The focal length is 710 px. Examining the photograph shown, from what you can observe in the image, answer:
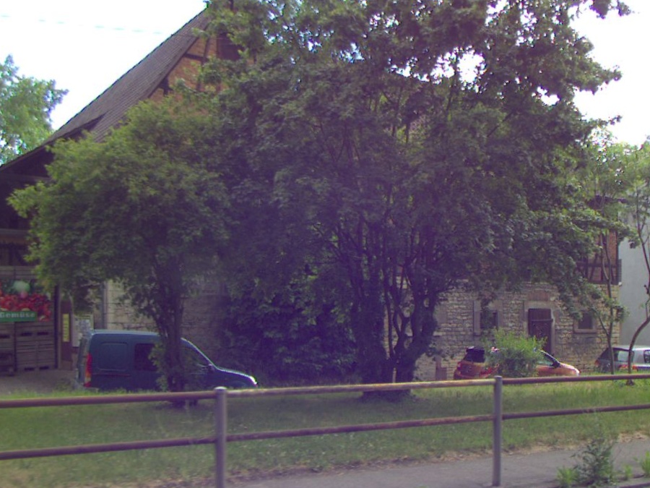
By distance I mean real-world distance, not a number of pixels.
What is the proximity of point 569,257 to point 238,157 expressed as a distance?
5049mm

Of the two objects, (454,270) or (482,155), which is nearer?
(482,155)

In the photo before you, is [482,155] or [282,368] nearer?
[482,155]

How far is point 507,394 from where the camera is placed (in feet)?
37.2

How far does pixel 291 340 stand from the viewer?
71.1 feet

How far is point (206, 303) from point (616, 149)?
12.4m

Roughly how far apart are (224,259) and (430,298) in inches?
142

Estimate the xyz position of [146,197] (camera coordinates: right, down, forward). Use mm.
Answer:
(-2317, -578, 9394)

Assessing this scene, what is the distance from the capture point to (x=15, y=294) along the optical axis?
74.8ft

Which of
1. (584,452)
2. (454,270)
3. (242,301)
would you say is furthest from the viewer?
(242,301)

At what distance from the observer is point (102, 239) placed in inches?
352

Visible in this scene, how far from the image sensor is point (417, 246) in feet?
40.3

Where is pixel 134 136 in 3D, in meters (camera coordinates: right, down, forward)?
(-2.58, -1.38, 9.87)

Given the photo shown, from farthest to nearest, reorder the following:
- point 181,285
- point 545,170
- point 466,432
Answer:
point 545,170 > point 181,285 > point 466,432

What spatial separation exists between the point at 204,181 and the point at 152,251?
4.75 feet

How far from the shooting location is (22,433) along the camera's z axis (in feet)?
24.9

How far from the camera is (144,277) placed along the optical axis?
975 cm

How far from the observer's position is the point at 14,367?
22493 millimetres

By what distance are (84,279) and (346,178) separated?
366 cm

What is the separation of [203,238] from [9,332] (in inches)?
628

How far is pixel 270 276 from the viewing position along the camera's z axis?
1271 cm

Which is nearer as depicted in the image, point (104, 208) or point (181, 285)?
point (104, 208)

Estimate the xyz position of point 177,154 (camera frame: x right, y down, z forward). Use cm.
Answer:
(-201, -117, 994)
